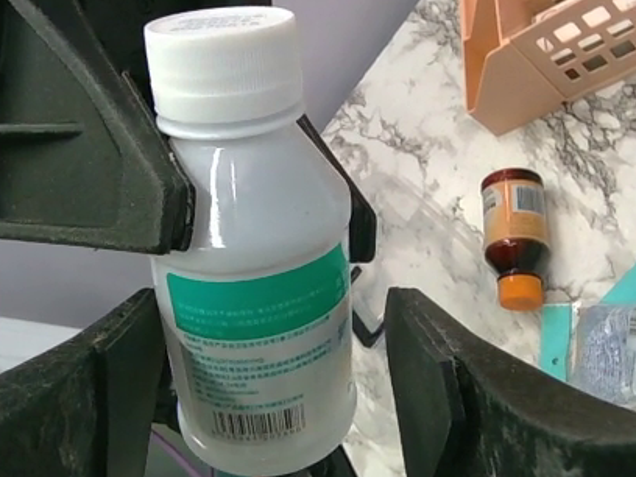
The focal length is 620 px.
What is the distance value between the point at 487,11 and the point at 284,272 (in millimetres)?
456

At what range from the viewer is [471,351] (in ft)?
0.330

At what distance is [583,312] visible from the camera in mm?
408

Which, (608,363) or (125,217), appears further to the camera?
(608,363)

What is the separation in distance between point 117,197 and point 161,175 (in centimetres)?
1.4

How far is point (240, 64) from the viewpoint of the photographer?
10.1 centimetres

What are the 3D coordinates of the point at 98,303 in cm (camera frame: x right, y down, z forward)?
(-28.8, 8.5, 80.0)

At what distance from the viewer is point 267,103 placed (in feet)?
0.347

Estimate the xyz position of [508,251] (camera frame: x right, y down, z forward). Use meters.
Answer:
(0.131, 0.009, 0.426)

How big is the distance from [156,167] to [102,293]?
0.738 metres

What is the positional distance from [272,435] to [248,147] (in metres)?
0.061

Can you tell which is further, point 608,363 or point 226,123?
point 608,363

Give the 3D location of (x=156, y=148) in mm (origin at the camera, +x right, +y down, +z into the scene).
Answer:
(-29, -16, 109)

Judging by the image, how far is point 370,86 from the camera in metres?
0.696

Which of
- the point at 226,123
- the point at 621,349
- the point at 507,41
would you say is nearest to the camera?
the point at 226,123

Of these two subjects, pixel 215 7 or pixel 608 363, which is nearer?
pixel 215 7

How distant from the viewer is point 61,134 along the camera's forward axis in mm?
126

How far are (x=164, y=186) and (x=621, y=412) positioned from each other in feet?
0.249

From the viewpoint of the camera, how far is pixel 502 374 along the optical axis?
91 millimetres

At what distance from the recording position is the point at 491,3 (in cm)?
49.2

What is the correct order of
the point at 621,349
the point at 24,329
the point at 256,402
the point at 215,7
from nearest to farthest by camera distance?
the point at 256,402
the point at 215,7
the point at 621,349
the point at 24,329

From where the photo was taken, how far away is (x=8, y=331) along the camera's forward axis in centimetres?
46.7
